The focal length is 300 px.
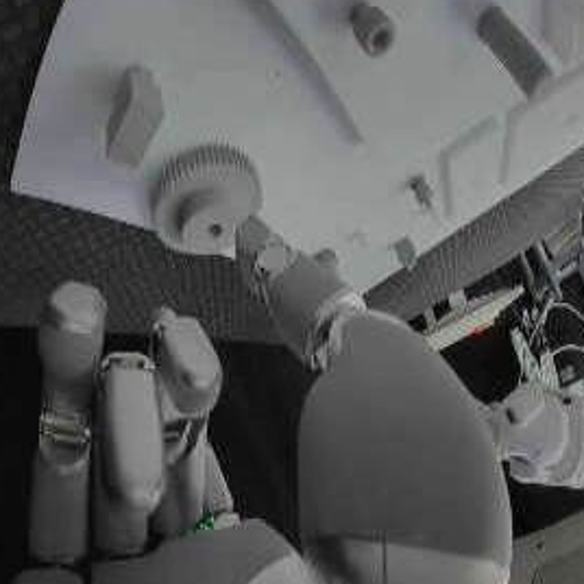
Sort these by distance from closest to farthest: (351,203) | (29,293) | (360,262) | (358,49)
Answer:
(358,49) < (29,293) < (351,203) < (360,262)

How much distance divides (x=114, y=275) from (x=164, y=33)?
0.442ft

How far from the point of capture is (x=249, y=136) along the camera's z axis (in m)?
0.138

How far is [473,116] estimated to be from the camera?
17.9 centimetres

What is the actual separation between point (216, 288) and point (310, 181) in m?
0.113

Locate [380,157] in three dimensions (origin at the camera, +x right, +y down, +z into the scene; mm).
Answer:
(60, -72, 189)

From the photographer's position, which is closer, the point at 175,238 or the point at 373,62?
the point at 373,62

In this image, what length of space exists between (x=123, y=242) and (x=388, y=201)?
0.654 ft

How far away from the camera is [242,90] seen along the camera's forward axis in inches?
4.60

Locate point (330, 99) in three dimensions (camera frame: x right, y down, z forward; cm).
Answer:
(2.1, -7.7, 13.8)

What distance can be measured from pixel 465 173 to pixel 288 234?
158 millimetres

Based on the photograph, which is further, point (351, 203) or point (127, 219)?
point (351, 203)

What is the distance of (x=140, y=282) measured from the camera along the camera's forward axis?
193 mm

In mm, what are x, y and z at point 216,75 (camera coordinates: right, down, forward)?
(-27, -72, 106)

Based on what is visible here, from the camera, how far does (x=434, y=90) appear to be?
143 mm

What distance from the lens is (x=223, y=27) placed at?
93 mm

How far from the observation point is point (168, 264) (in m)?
0.194

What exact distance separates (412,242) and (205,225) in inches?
10.18

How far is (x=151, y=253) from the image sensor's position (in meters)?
0.177

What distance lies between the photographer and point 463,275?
1.849 ft

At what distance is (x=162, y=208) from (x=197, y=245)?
2.6 cm

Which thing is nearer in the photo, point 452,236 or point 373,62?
point 373,62

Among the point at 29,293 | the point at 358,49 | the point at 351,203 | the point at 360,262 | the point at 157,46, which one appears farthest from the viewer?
the point at 360,262
